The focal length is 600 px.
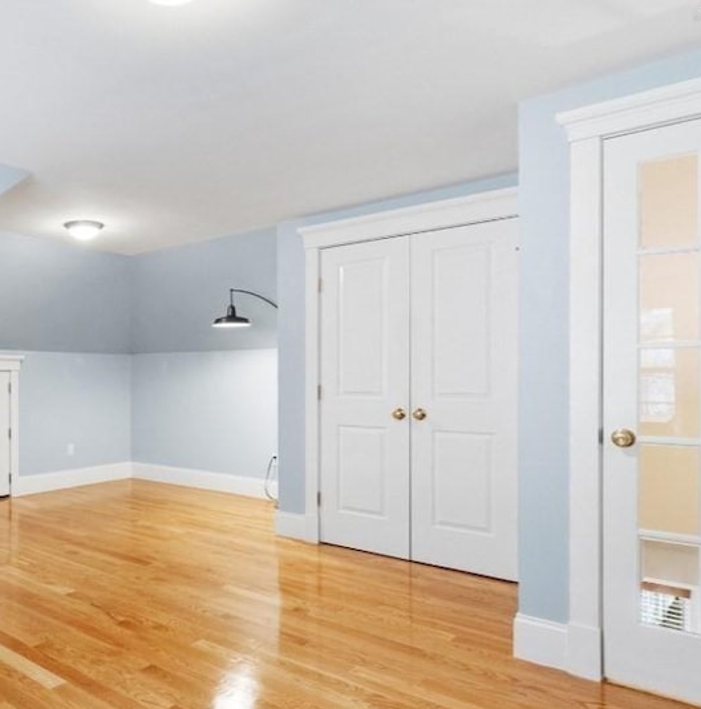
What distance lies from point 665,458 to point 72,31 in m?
2.60

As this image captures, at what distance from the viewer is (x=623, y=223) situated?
2350 mm

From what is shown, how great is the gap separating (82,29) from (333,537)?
10.8ft

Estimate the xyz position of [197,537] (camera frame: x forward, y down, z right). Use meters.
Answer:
(4.40, 1.35, -1.13)

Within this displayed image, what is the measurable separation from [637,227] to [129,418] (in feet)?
19.5

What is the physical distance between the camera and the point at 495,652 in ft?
8.38

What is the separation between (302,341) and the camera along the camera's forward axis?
172 inches

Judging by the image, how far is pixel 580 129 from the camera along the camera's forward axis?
2429 mm

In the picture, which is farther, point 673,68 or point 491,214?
point 491,214

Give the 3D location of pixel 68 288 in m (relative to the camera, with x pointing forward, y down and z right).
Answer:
(5.61, -0.61, -2.64)

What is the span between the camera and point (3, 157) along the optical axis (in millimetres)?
3205

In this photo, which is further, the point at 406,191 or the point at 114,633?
the point at 406,191

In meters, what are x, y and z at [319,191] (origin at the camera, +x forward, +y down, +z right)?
(3.83, -1.03, -0.20)

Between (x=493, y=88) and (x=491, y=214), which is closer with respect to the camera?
(x=493, y=88)

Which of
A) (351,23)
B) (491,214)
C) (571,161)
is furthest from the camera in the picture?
(491,214)

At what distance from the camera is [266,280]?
16.8 feet

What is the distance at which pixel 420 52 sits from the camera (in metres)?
2.22

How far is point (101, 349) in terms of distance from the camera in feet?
21.4

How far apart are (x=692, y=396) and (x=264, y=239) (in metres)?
3.45

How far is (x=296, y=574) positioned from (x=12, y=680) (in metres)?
1.62

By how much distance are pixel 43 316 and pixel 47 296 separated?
26 cm

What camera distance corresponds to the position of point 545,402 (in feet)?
8.22

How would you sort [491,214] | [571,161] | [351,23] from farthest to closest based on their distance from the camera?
[491,214]
[571,161]
[351,23]
